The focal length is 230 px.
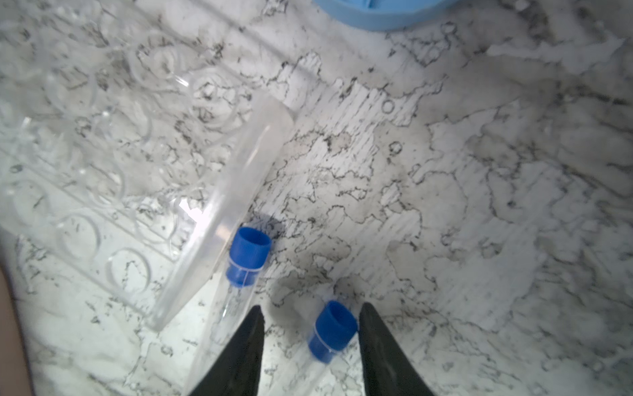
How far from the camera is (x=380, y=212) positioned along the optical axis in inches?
3.84

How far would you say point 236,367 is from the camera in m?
0.064

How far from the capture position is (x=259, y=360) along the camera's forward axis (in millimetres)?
88

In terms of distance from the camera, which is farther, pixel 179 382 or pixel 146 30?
pixel 179 382

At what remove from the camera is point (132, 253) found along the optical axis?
10.3 cm

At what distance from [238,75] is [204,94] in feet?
0.054

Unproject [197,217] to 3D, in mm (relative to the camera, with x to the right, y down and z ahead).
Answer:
(-54, 8, 99)

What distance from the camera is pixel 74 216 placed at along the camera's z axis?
101 millimetres

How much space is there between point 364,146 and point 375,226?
0.032 m

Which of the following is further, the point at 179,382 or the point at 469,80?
the point at 179,382

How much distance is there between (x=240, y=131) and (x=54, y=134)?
0.086 m

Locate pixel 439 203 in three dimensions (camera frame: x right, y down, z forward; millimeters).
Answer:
(51, 2, 96)

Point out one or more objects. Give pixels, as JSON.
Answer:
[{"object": "clear rack", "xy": [99, 155]}]

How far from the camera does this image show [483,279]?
10.1 centimetres

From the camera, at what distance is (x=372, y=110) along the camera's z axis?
3.61 inches

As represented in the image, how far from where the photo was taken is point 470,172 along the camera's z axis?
94mm

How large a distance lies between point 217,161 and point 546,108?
13.3 cm
